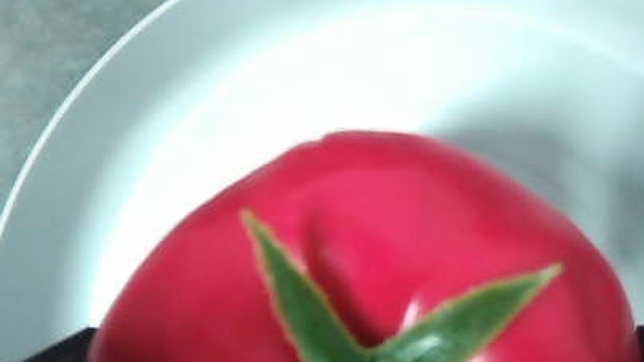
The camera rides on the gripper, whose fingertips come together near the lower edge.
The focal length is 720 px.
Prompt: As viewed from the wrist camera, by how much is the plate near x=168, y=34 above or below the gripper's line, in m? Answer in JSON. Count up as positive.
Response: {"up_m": 0.044}

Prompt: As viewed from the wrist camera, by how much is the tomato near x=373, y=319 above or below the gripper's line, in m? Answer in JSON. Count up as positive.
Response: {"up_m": 0.026}

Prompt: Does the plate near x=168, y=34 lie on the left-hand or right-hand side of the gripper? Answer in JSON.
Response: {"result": "left"}

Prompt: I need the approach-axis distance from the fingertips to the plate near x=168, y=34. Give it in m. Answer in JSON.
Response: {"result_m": 0.052}

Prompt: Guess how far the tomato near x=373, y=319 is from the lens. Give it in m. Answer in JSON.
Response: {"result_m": 0.084}

